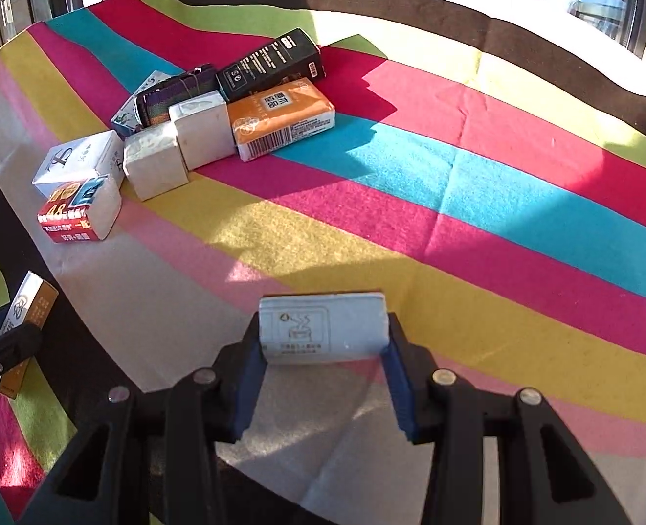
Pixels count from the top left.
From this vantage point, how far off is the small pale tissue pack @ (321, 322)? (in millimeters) 102 mm
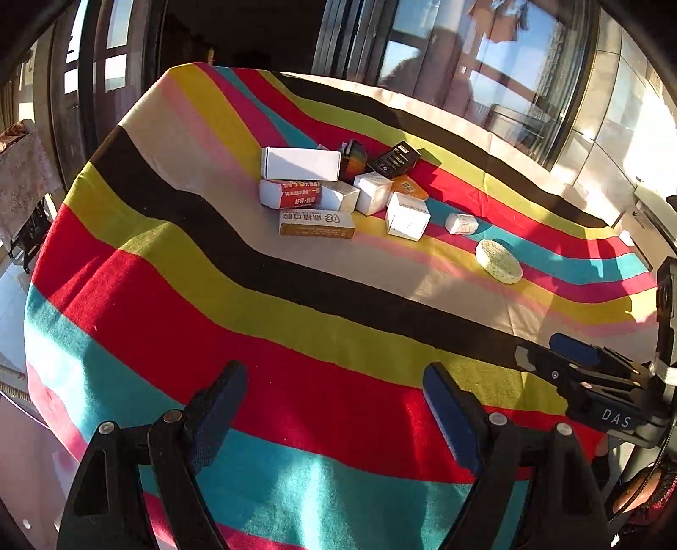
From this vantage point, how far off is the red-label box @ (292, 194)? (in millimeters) 251 mm
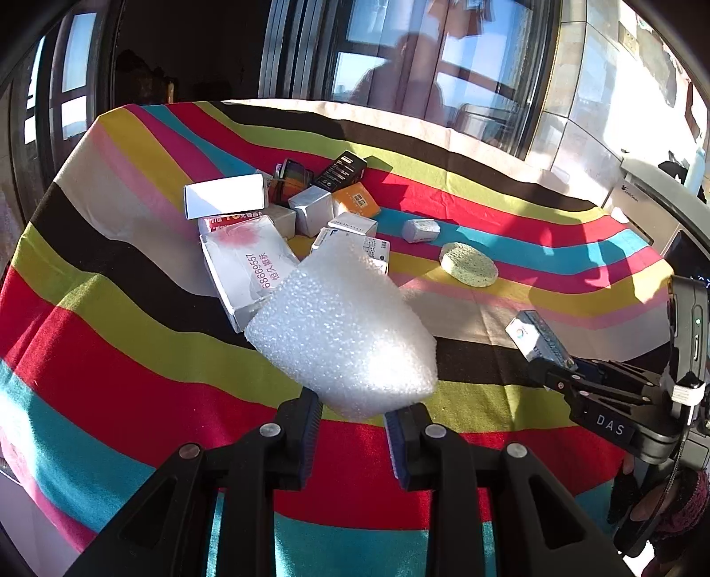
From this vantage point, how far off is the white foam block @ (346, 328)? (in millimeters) 83 mm
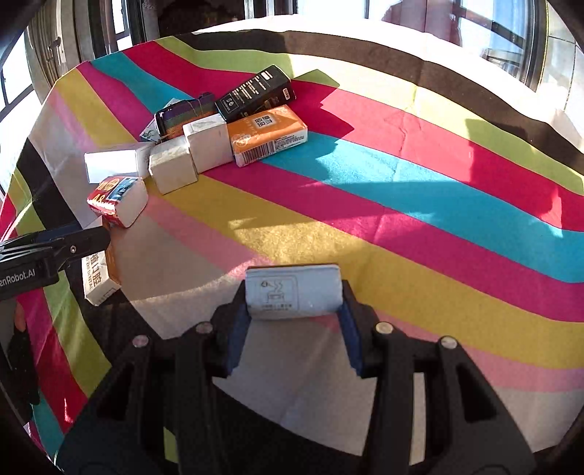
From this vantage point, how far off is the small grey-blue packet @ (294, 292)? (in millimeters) 100 mm
